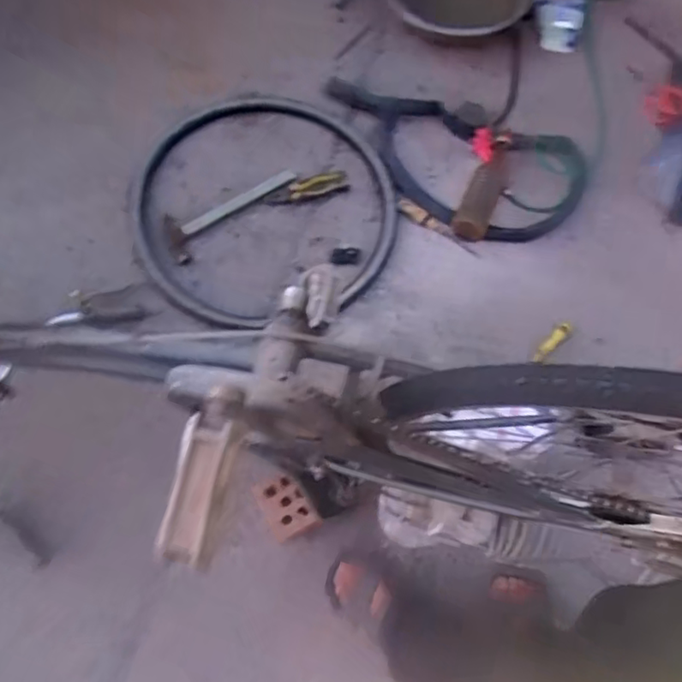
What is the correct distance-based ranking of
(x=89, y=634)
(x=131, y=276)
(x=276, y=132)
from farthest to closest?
(x=276, y=132) > (x=131, y=276) > (x=89, y=634)

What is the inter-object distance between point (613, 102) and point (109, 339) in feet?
4.419

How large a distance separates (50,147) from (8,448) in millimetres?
787

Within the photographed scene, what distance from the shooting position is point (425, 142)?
1.512 m

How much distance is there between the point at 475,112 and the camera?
1.594m

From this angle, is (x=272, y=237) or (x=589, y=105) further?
(x=589, y=105)

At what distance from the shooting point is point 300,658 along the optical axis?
44.78 inches

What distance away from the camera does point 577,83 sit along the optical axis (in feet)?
5.154

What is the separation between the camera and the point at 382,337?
1.333m

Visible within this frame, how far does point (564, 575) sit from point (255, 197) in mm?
997

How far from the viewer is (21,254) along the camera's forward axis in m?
1.300

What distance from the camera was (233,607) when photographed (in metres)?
1.149

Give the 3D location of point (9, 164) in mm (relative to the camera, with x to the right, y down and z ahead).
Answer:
(-843, -448, 1578)

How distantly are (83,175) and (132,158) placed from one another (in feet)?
0.384

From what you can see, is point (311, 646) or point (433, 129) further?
point (433, 129)

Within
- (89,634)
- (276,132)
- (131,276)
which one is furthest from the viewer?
(276,132)

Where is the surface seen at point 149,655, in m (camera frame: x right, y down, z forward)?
(-0.342, 0.560, 1.106)

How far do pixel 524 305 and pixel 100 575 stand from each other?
1.025m

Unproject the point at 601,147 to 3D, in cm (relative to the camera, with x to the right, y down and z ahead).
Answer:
(64.5, -47.8, 153.4)

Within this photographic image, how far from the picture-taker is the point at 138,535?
3.835 feet

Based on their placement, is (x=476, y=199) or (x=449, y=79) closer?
(x=476, y=199)

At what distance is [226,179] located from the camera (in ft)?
4.971

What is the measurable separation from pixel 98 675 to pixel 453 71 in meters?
1.555
